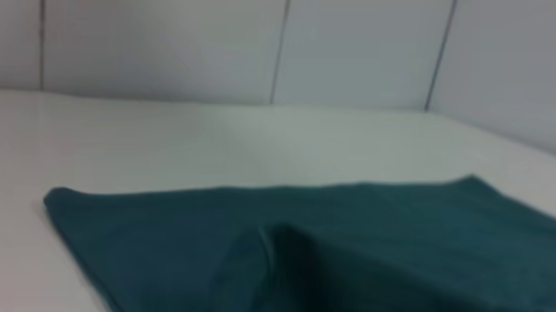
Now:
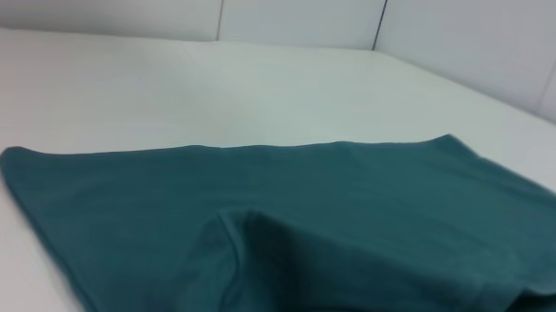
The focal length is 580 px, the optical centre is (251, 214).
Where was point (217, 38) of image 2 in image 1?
[271, 102]
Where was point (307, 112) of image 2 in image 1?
[362, 170]
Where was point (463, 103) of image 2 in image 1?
[524, 161]
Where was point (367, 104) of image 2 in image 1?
[423, 162]
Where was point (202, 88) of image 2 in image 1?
[257, 148]
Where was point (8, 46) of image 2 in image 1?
[74, 112]
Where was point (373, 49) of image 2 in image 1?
[425, 109]
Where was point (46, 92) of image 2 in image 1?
[109, 153]
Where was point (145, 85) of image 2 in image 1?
[203, 146]
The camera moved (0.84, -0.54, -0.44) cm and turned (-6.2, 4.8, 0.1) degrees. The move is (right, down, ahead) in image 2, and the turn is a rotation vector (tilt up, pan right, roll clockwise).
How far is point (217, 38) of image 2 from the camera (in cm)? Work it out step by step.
Same point in image 1: (271, 102)
Lens distortion: small
Corrected for the turn = (271, 102) rotated by (6.2, -4.8, -0.1) degrees = (222, 35)
Disparity in x = 222 - 217 = 5 px, too small to triangulate
Depth by eye ≈ 103.1 cm
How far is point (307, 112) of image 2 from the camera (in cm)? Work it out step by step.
Same point in image 1: (362, 170)
Lens distortion: small
Corrected for the turn = (362, 170) rotated by (6.2, -4.8, -0.1) degrees = (313, 107)
Disparity in x = 313 - 307 = 6 px, too small to triangulate
Depth by eye ≈ 75.2 cm
